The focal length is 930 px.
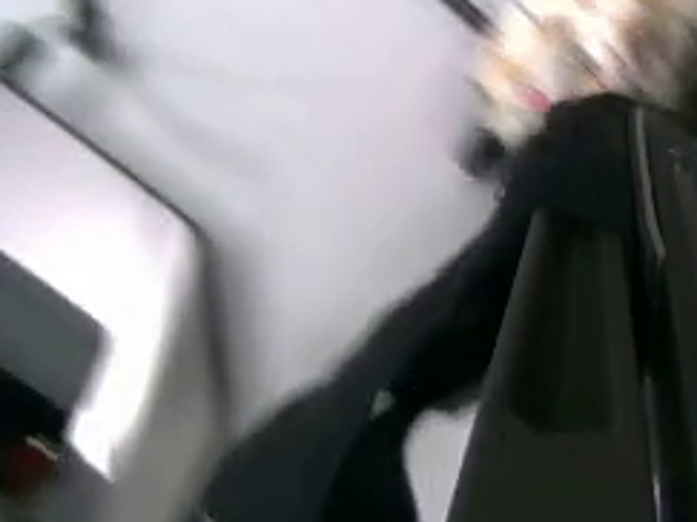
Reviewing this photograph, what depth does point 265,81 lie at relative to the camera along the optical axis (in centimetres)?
99.3

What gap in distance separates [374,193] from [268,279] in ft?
0.457

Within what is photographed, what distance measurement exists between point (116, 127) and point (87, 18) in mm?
113

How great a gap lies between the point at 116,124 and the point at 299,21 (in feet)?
0.699

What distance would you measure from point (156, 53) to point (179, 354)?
397 mm

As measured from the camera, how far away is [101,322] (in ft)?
2.259

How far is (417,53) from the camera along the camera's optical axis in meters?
1.020

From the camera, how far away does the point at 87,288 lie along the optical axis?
0.687 metres

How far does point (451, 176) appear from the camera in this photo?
1009 millimetres

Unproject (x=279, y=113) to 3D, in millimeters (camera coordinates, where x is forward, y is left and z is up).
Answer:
(990, 68, 154)

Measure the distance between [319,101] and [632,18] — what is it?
0.479m

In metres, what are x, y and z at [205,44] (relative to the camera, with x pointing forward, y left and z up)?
(0.988, 0.143, 0.223)

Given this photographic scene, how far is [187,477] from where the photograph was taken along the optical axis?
698 millimetres

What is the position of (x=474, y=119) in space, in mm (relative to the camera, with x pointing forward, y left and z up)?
(1019, -140, 156)

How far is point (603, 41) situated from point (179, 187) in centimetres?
51.7

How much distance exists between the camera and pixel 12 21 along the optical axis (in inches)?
37.65

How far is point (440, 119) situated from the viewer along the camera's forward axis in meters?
1.015

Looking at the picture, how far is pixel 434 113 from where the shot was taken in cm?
101.5
